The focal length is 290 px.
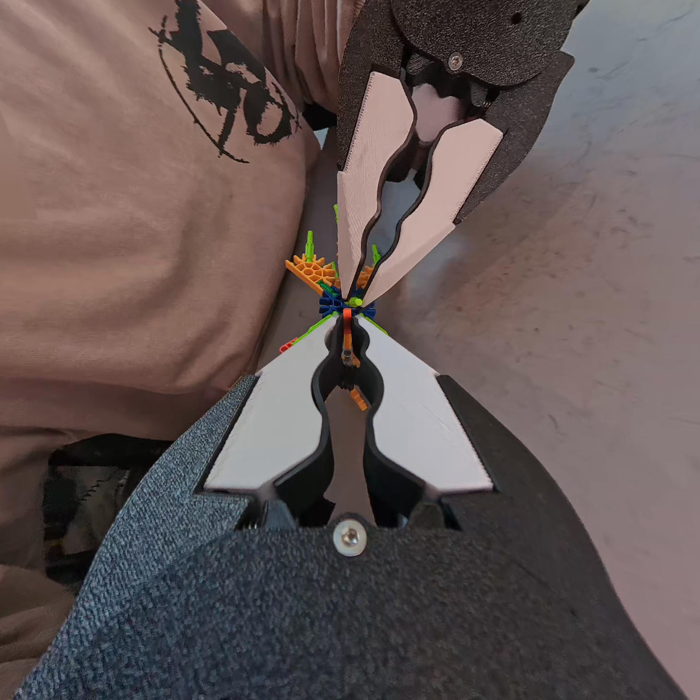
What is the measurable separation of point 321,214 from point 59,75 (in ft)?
0.69

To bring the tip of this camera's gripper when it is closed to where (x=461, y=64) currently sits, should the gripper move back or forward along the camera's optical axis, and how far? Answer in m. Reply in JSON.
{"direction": "back", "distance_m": 0.032}

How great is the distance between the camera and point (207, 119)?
0.26 metres

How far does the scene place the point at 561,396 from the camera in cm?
13.9

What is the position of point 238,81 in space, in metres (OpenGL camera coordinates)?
(-0.103, 0.250, -0.274)

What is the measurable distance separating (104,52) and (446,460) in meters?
0.35

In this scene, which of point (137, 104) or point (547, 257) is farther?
point (137, 104)

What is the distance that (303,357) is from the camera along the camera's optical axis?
0.343 feet

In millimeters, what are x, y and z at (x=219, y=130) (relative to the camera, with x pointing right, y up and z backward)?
(-117, 197, -264)

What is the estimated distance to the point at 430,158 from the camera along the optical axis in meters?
0.14

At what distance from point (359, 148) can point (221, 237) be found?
18.1 cm

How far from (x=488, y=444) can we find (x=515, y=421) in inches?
3.50

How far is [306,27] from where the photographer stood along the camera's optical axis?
0.28 m

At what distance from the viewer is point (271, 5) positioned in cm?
28.5

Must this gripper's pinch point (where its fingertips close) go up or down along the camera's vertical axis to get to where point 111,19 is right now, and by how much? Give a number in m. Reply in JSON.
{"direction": "up", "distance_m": 0.234}

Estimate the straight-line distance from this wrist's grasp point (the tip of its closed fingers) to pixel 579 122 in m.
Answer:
0.18

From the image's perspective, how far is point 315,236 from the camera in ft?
1.03

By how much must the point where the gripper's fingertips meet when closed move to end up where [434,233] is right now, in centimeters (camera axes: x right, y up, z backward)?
(4.2, 4.4, 0.6)

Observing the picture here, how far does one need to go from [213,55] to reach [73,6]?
0.09 meters

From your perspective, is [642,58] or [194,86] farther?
[194,86]

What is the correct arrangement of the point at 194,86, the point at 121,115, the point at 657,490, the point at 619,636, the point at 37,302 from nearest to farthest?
the point at 619,636 → the point at 657,490 → the point at 37,302 → the point at 121,115 → the point at 194,86

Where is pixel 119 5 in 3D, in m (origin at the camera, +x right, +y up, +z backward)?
(-0.176, 0.263, -0.224)

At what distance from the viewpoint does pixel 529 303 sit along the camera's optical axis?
0.16 meters

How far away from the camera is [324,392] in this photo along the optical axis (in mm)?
104

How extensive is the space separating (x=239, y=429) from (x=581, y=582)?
7.6 cm

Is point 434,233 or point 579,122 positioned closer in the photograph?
point 434,233

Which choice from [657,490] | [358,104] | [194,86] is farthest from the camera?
[194,86]
